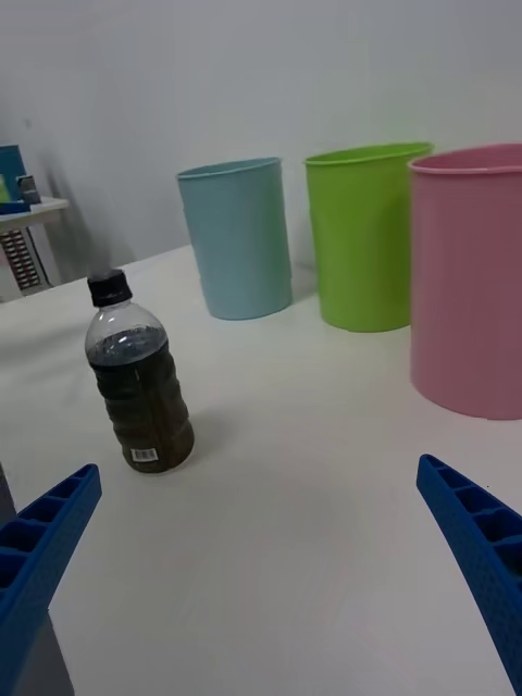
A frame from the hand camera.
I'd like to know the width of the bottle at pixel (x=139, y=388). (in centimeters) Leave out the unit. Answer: 6.6
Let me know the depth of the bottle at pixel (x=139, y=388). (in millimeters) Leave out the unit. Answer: 350
